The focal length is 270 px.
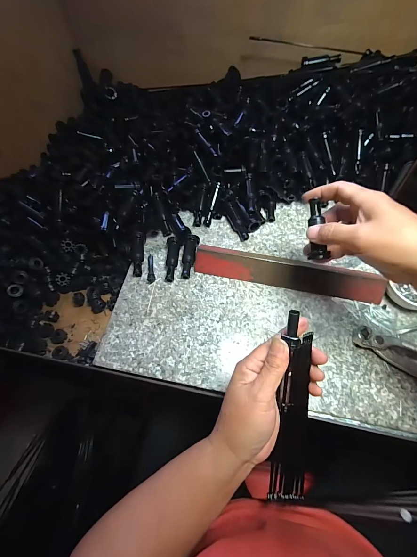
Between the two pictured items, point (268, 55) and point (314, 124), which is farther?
point (268, 55)

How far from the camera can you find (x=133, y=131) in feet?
1.768

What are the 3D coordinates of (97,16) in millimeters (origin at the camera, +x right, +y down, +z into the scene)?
(-222, -524, 546)

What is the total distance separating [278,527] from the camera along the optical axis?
0.966ft

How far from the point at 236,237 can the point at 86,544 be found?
395mm

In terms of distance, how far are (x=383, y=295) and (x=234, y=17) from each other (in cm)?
54.9

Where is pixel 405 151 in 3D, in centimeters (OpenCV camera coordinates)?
(30.7, -19.8, 42.5)

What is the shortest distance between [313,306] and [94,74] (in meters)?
0.685

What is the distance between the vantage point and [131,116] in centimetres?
58.0

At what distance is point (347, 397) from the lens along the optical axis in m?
0.319

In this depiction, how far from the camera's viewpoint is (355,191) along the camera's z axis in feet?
0.873

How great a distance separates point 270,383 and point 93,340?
25.5 cm

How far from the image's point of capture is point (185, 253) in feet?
1.329

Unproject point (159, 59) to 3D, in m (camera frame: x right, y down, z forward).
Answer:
(-0.105, -0.468, 0.583)

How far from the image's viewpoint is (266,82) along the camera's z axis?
0.523m

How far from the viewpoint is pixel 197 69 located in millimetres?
578

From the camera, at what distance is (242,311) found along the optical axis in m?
0.373

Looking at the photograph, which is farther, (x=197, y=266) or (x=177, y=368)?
(x=197, y=266)

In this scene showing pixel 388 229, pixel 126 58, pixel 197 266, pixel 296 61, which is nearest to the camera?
pixel 388 229

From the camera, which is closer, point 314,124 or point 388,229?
point 388,229

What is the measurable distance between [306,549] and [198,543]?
105mm

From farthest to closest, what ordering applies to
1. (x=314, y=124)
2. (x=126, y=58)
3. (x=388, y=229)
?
(x=126, y=58) → (x=314, y=124) → (x=388, y=229)

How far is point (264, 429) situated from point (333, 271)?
0.236 metres
